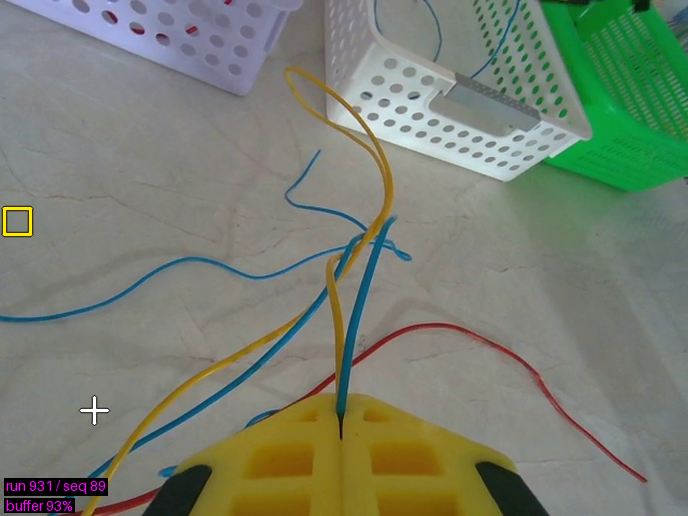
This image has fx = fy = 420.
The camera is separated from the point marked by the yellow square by 198 mm.
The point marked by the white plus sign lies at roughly 181 mm from the camera.
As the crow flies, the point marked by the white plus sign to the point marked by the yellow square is 97 mm.
